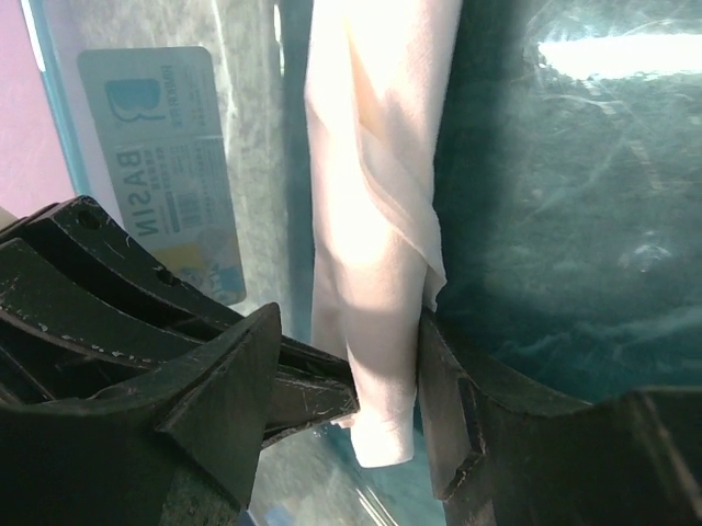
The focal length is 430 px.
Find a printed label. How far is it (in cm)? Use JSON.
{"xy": [151, 98], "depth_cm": 16.6}
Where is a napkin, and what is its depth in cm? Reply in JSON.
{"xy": [378, 65], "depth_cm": 10.3}
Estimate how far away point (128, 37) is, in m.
0.370
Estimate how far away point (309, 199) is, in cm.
19.7
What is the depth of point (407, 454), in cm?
16.0
